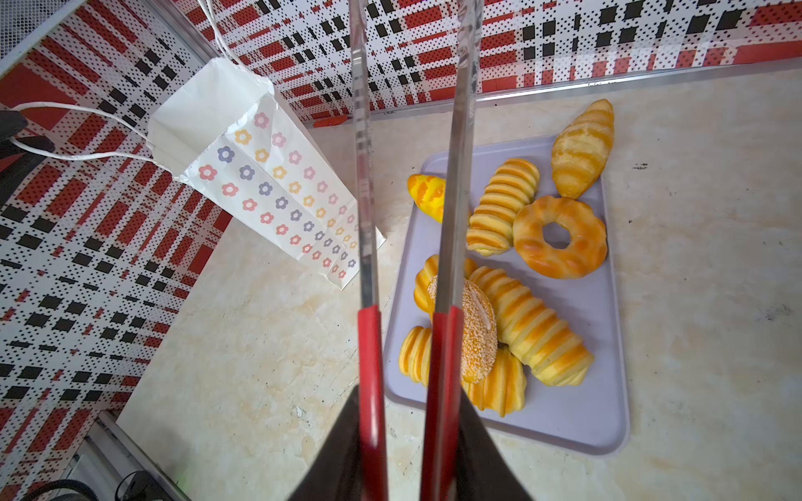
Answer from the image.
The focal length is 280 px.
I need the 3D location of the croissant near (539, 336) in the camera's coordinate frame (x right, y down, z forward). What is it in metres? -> (0.131, 0.086, 0.279)
